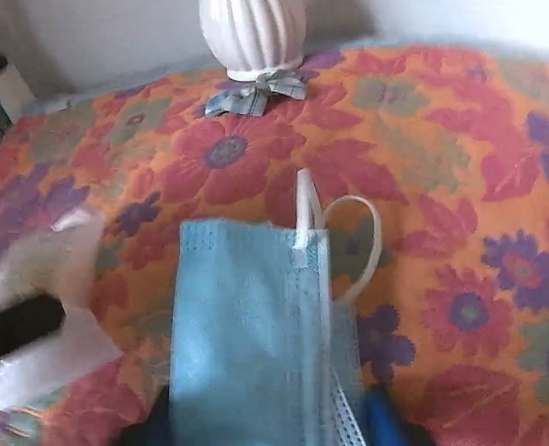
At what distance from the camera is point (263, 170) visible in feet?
0.71

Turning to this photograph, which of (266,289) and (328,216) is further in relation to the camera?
(328,216)

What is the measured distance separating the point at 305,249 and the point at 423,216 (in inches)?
3.07

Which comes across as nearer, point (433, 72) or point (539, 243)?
point (539, 243)

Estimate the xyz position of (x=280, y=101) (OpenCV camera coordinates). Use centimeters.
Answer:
(0.5, -9.6, 27.4)

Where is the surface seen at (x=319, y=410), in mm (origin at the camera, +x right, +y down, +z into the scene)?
(14, 55, 96)

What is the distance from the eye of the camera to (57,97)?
1.404ft

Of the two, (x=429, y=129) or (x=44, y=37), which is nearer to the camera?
(x=429, y=129)

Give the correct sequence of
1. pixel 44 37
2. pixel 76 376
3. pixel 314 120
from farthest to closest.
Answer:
pixel 44 37 > pixel 314 120 > pixel 76 376

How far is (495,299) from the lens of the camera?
12.9 cm

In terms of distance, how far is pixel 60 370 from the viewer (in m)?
0.14

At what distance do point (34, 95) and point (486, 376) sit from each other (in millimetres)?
602

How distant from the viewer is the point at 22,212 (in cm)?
26.7

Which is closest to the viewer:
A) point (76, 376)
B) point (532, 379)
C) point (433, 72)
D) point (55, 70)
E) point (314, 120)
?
point (532, 379)

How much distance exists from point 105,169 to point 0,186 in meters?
0.18

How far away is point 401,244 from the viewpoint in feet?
0.52

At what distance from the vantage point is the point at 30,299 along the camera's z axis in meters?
0.11

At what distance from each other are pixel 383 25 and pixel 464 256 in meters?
0.34

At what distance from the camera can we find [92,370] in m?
0.14

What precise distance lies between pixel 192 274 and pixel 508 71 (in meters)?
0.33

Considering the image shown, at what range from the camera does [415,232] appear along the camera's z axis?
162 millimetres

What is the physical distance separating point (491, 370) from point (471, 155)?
132mm

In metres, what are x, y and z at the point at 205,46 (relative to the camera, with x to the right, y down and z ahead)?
(-0.084, -0.228, 0.418)
